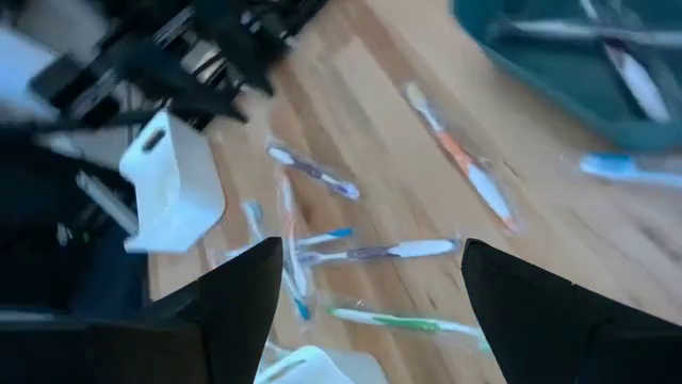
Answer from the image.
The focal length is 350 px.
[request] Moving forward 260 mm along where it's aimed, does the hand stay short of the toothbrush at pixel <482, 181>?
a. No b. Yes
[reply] a
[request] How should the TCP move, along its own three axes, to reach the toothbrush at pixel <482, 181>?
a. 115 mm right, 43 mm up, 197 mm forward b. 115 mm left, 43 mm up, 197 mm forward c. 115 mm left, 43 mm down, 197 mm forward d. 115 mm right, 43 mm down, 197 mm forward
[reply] d
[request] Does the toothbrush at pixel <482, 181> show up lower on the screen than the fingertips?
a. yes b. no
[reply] b
